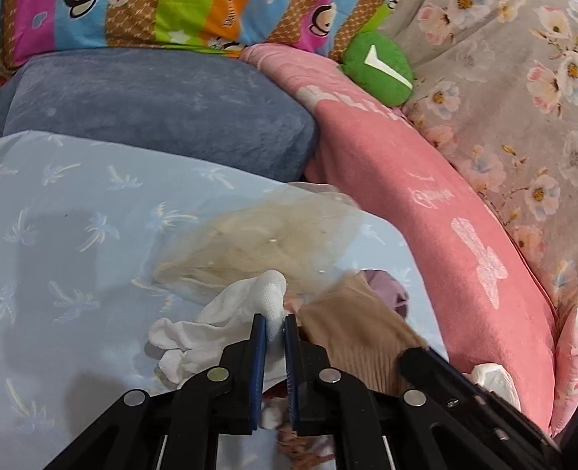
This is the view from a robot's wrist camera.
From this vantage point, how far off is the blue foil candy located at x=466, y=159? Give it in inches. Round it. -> Blue foil candy not found.
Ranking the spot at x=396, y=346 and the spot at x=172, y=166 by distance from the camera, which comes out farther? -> The spot at x=172, y=166.
